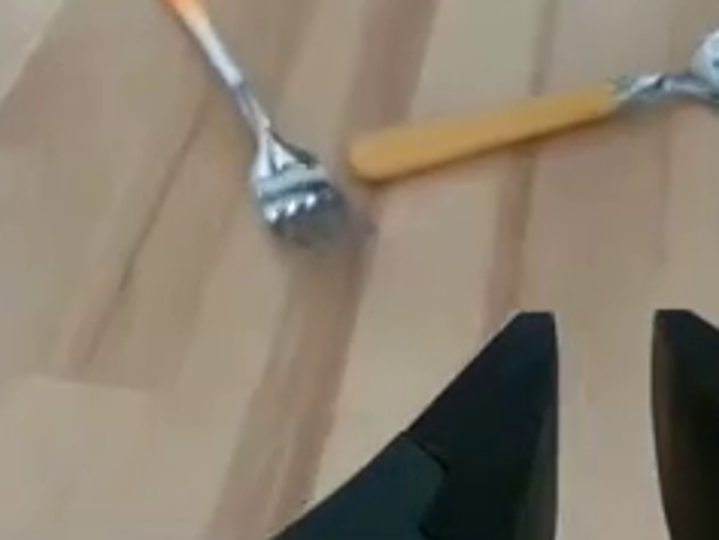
camera depth of the spot at (256, 332) = 11.6 inches
sensor-to-spot at (141, 529) distance = 10.4 inches
the spot at (98, 25) depth = 14.5 inches
the spot at (104, 474) distance from lens = 10.7 inches
Distance (the spot at (235, 189), the spot at (141, 529)) = 4.3 inches
depth reading for the spot at (474, 226) = 12.3 inches
real distance the spot at (98, 25) to the spot at (104, 474) = 6.8 inches
